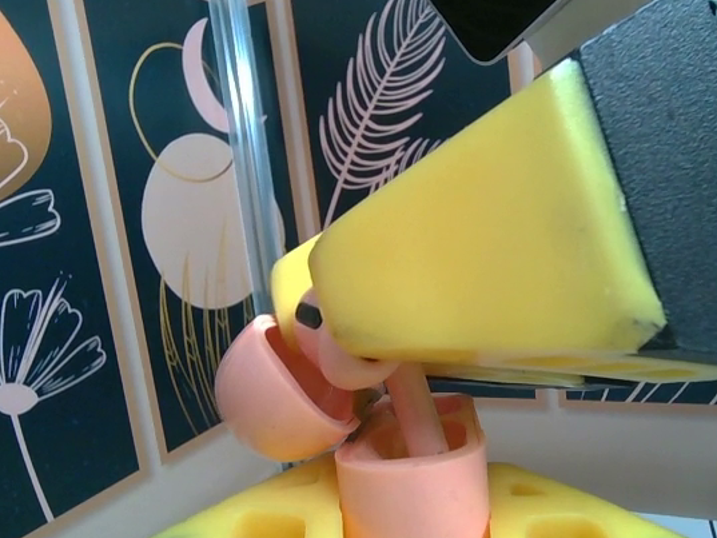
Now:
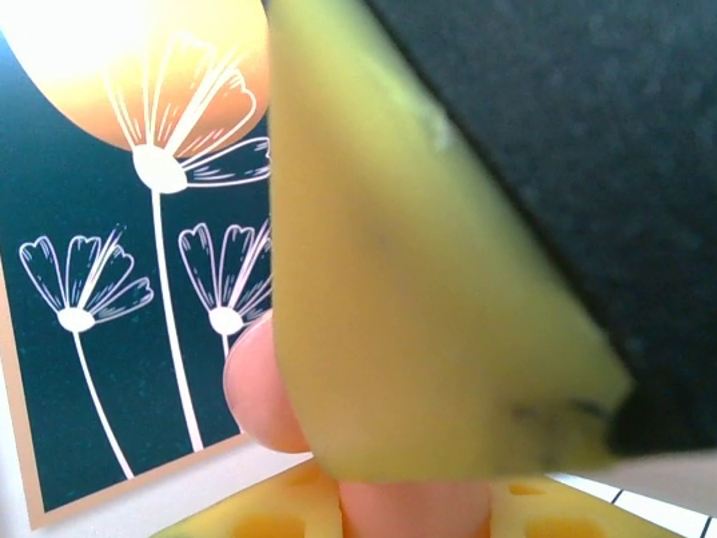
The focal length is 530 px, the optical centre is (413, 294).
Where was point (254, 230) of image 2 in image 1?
[41, 292]
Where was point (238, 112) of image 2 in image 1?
[7, 164]
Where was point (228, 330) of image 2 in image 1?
[19, 408]
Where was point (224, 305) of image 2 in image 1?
[10, 380]
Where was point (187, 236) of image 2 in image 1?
out of view
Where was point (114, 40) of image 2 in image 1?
out of view
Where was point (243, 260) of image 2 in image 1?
[30, 328]
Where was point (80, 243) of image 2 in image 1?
out of view
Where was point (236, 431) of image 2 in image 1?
[41, 521]
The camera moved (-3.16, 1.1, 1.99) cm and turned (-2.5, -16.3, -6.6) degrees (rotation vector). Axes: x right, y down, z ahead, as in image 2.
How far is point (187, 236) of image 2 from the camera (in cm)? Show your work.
Match in image 1: out of view, so can't triangulate
Depth ≈ 54.2 cm
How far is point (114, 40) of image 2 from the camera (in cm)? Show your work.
Match in image 1: out of view, so can't triangulate
Depth ≈ 47.3 cm
